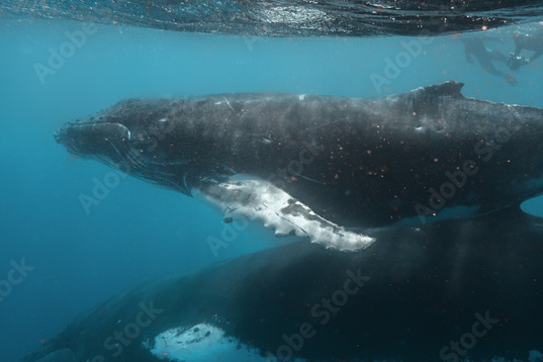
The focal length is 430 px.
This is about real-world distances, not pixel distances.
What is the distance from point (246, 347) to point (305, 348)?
0.95 metres

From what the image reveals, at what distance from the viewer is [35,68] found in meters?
69.2

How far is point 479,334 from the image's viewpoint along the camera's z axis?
17.3ft

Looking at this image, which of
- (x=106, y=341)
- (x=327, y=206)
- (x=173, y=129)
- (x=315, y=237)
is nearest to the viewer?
(x=315, y=237)

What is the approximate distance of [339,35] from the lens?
14228 mm

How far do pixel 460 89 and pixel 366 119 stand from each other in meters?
1.32

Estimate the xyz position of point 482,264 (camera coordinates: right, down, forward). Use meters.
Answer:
(2.88, 1.14, 5.31)

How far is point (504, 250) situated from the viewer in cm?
531

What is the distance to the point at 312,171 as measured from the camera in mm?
5669

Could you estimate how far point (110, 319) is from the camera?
29.0 feet

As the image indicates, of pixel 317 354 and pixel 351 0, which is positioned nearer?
pixel 317 354

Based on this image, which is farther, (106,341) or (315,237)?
(106,341)

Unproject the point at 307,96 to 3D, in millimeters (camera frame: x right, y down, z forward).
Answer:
(581, -1222, 6268)

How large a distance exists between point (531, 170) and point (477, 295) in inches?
70.7

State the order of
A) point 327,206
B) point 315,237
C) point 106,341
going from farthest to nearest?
point 106,341, point 327,206, point 315,237

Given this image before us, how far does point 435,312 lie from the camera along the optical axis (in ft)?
17.7

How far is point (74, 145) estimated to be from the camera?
8268mm

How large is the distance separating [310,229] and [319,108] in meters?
1.97

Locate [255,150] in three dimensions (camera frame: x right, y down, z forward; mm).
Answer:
(-162, -420, 6113)

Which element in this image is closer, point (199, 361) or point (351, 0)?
point (199, 361)

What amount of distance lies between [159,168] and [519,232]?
5515 millimetres

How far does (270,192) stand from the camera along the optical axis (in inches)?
210

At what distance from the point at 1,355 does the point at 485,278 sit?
19.5 metres
